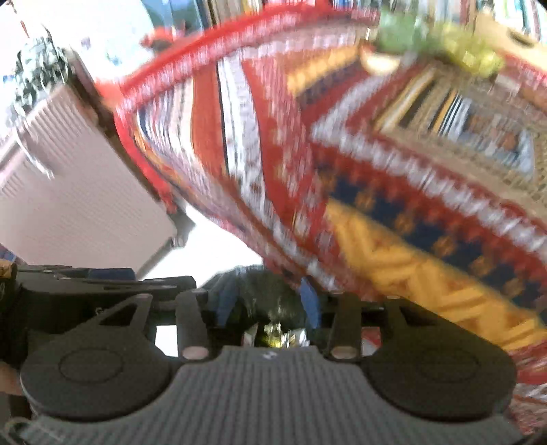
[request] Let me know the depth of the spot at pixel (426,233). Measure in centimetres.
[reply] Estimated at 14.7 centimetres.
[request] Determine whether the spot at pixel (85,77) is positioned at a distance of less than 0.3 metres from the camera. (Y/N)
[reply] N
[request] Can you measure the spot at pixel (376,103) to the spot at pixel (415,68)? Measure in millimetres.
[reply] About 132 millimetres apart.
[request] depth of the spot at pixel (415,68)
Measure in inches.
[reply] The spot at pixel (415,68) sits about 10.5 inches away.
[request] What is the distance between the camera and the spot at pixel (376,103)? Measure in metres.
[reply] Its depth is about 0.231 metres.
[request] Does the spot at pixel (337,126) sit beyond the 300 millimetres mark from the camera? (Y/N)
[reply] N
